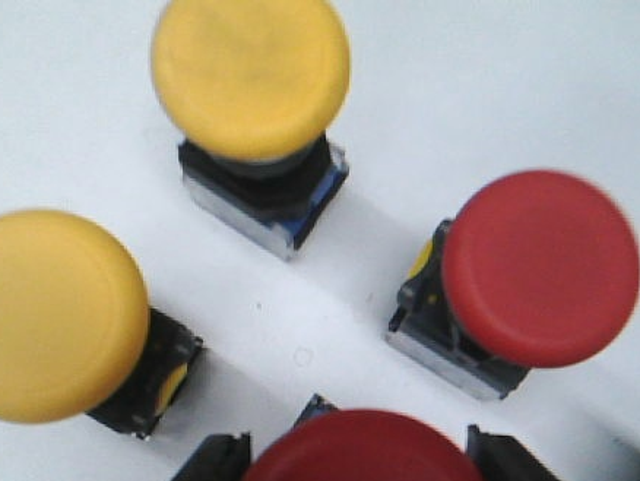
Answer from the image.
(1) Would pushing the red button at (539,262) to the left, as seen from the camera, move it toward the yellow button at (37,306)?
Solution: yes
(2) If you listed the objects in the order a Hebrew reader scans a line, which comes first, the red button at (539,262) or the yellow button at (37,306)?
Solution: the red button
